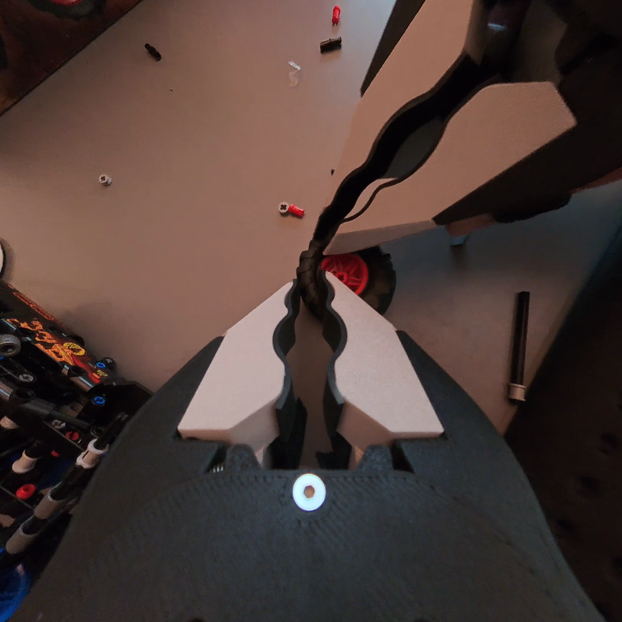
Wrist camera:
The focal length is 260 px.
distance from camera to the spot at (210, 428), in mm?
About 64 mm from the camera.
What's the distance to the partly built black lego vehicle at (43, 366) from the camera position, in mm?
Maybe 130 mm.
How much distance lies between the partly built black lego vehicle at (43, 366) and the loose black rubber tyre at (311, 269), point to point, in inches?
The distance is about 5.6 in.
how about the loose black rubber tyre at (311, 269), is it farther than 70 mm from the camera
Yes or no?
Yes
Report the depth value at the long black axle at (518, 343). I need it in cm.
Looks like 14.5 cm.
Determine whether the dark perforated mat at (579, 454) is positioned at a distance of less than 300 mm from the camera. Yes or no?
Yes
